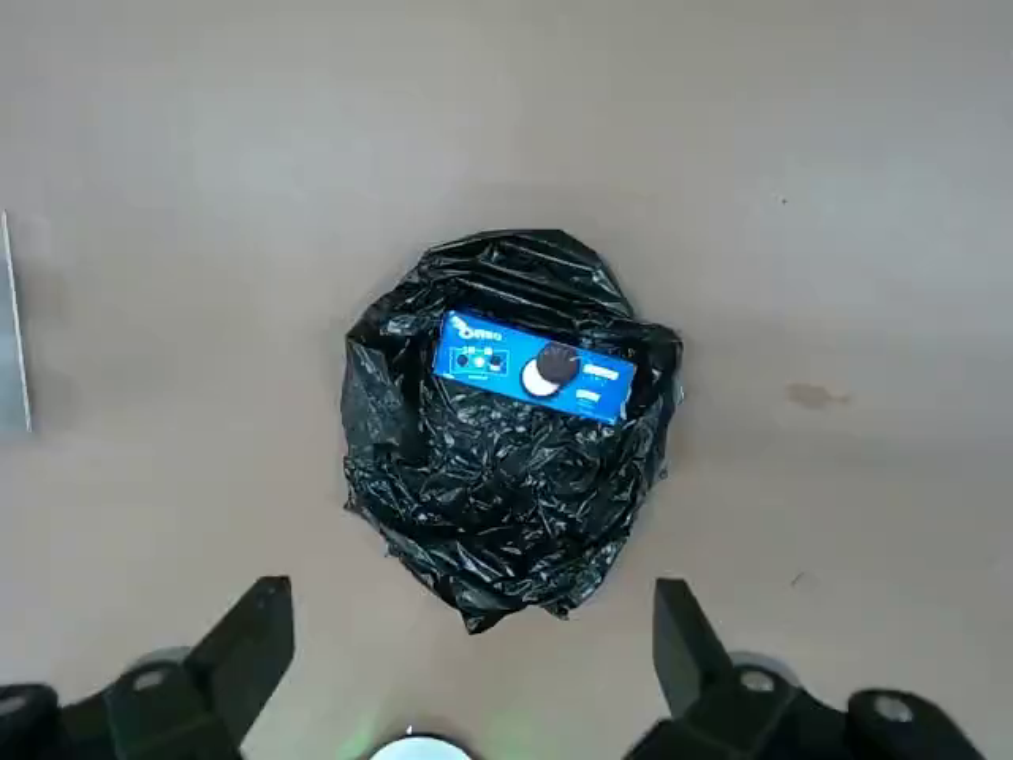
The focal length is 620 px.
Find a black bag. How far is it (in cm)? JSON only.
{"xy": [508, 499], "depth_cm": 64.6}
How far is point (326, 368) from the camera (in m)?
0.625
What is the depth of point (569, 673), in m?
0.701
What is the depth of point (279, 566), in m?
0.678
